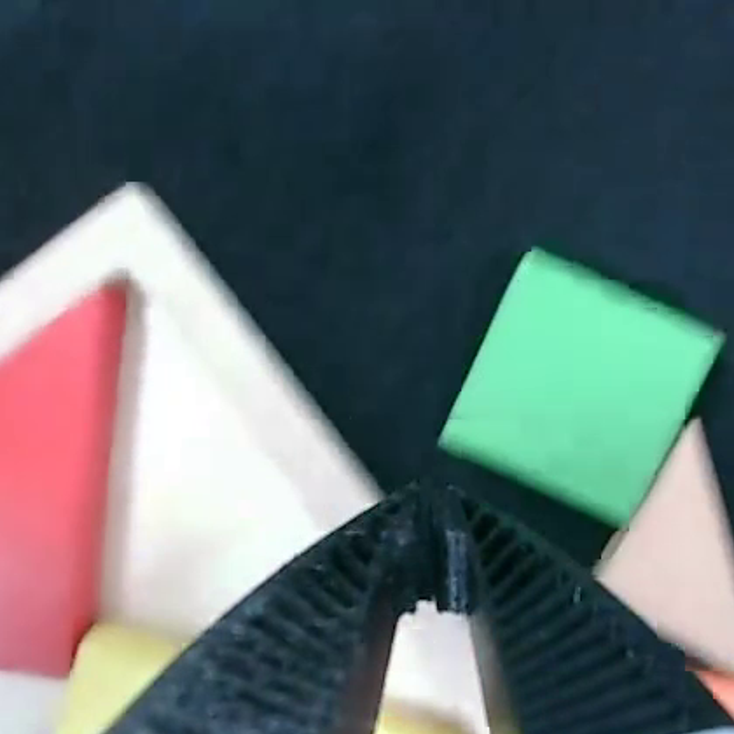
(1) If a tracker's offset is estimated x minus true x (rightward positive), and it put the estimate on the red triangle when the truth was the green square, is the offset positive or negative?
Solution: Negative
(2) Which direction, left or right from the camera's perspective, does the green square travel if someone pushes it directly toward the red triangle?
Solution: Left
